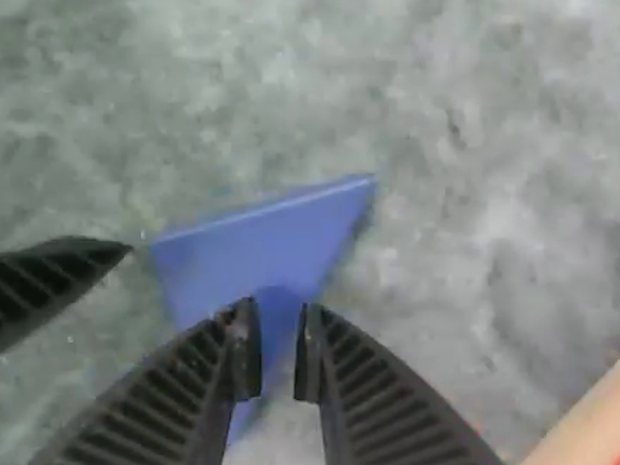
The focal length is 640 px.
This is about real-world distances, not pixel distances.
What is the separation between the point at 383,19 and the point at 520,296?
6.6cm

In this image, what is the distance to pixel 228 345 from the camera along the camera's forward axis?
113 mm

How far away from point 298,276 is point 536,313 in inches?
2.05

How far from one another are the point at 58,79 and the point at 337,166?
0.061 metres

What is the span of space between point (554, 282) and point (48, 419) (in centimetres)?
11.4

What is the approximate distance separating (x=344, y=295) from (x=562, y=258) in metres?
0.047

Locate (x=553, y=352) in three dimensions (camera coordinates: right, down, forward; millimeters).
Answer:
(53, 26, 142)

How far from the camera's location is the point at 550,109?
0.134 metres

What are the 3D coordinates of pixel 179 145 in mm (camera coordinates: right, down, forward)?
(-28, -18, 134)

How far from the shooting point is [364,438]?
0.093 m

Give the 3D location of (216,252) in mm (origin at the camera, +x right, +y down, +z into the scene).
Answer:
(-20, 4, 135)

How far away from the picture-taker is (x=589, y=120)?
135 mm

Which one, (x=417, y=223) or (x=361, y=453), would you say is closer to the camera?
(x=361, y=453)

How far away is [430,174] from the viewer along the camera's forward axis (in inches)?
5.34

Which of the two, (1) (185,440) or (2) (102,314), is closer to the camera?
(1) (185,440)

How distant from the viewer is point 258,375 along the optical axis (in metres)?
0.120

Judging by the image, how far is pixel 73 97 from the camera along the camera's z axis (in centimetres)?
13.3

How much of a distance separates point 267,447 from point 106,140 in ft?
0.248

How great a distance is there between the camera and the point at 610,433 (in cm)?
13.6

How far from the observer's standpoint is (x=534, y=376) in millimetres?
143

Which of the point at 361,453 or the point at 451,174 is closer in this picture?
the point at 361,453
